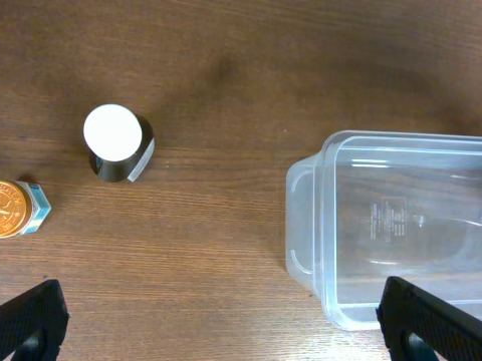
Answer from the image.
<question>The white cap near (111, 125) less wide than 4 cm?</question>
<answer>yes</answer>
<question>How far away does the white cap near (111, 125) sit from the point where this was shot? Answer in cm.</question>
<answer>17.8</answer>
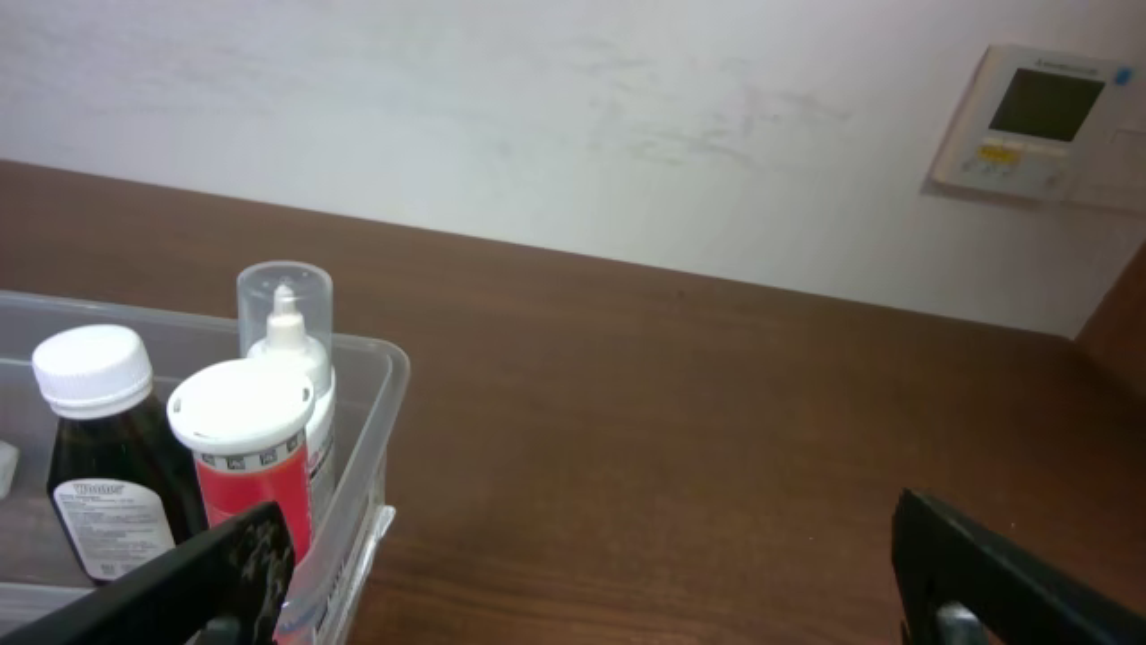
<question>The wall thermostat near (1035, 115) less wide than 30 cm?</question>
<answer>yes</answer>
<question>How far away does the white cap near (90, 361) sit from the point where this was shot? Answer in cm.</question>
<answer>18.9</answer>
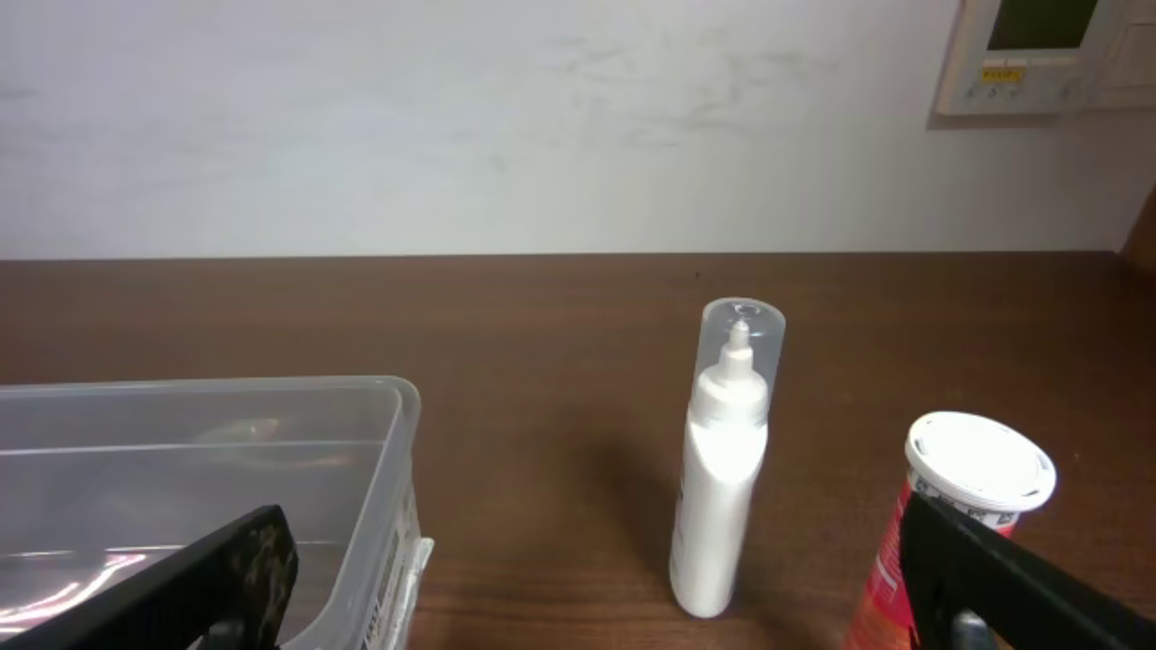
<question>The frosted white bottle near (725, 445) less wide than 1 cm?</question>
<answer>no</answer>
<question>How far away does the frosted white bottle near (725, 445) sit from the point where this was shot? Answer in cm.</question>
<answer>21.8</answer>
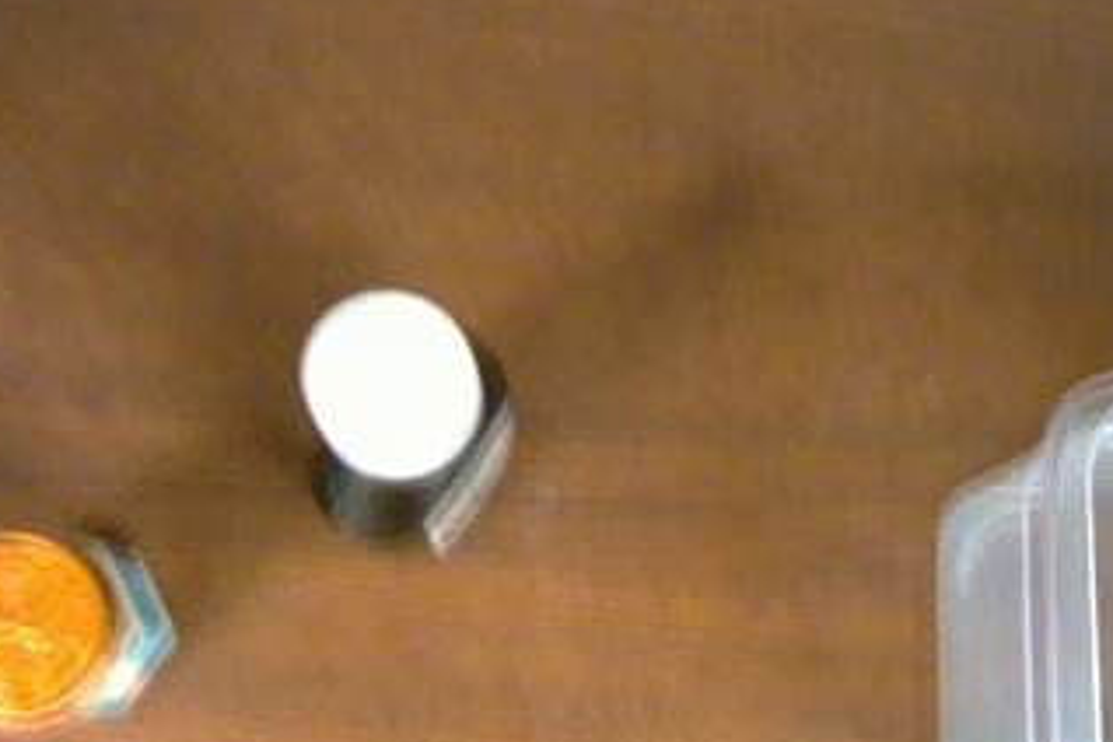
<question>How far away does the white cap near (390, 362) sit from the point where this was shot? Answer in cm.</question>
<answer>20.3</answer>
